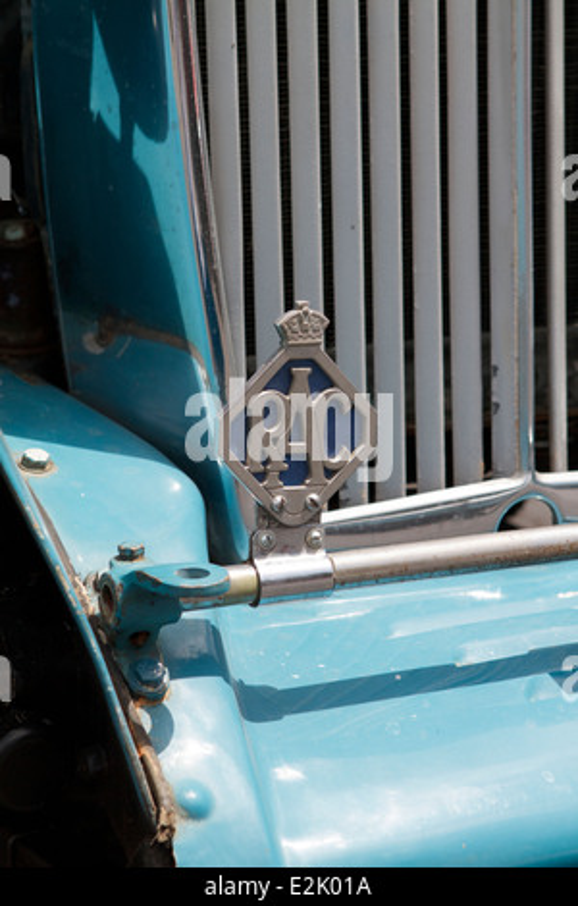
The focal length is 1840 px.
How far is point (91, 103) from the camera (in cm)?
125.0
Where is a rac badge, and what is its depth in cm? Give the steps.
Pixel: (297, 425)
Opposite edges: (288, 525), (309, 305)
Size in the image = sqrt((309 - 288)^2 + (525 - 305)^2) = 221 px
Actual size ≈ 13.0 cm
Depth = focal length * actual size / size in the image = 1840 * 13.0 / 221 = 108.2 cm
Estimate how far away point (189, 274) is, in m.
1.22
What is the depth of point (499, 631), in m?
1.18
